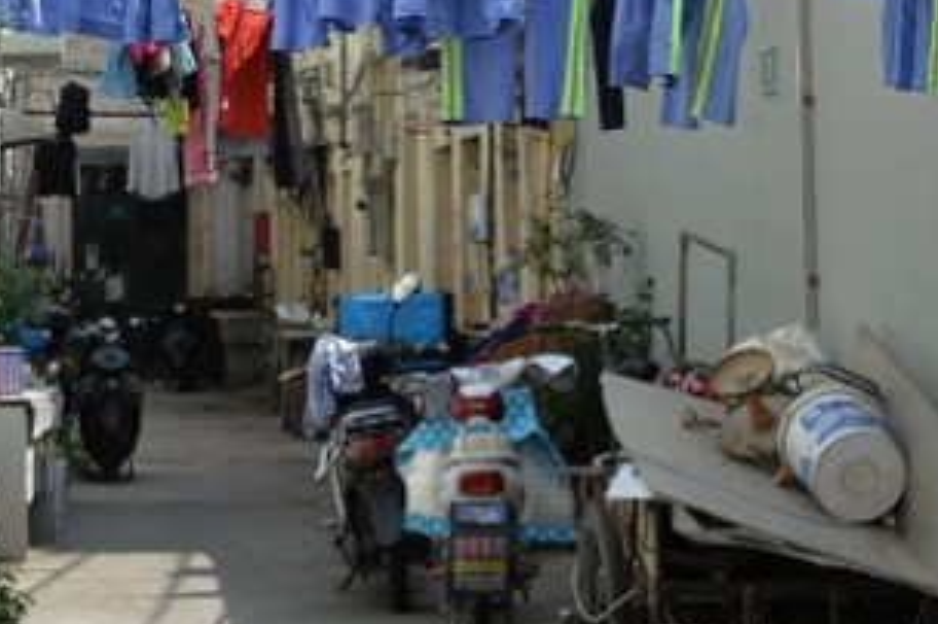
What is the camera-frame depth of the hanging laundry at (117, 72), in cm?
1454.7
